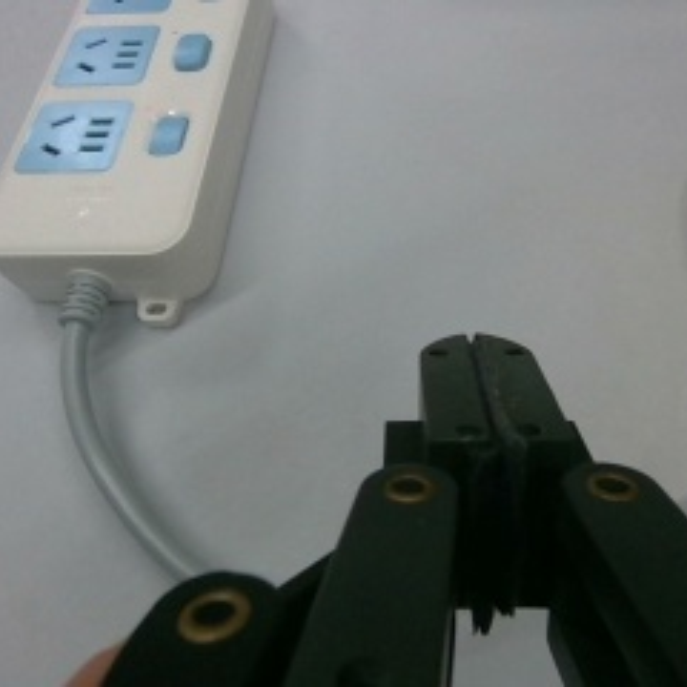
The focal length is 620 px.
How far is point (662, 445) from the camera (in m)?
0.183
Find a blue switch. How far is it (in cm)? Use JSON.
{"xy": [190, 58], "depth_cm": 22.7}
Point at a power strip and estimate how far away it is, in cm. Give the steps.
Pixel: (110, 201)
Edge pixels: (28, 121), (239, 169)
Apparent size = √((239 - 28)² + (169 - 121)²) = 216 px
Actual size ≈ 7.4 cm
Depth = focal length × actual size / apparent size = 620 × 7.4 / 216 = 21.2 cm
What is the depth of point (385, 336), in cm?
20.5
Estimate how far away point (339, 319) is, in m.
0.208
